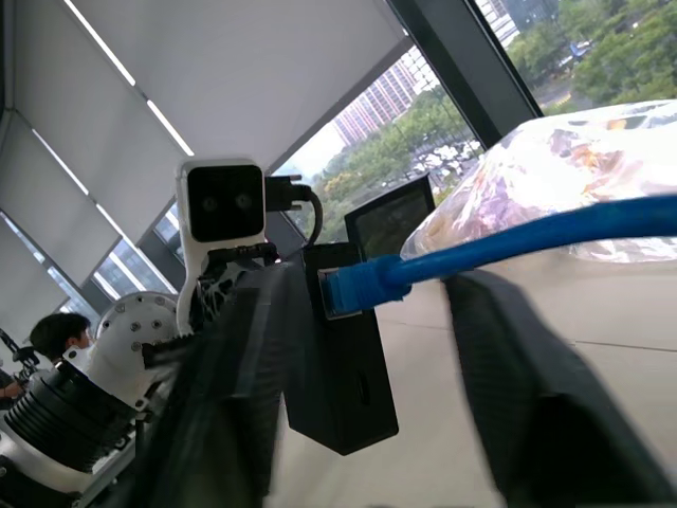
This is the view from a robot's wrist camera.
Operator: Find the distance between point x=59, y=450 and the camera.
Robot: 234mm
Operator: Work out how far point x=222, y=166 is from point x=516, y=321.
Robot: 177mm
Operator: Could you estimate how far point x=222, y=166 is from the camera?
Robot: 214mm
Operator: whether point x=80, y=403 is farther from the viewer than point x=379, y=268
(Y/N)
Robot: Y
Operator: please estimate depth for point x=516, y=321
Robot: 72mm
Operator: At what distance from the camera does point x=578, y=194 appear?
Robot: 402mm
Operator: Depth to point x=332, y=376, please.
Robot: 119mm
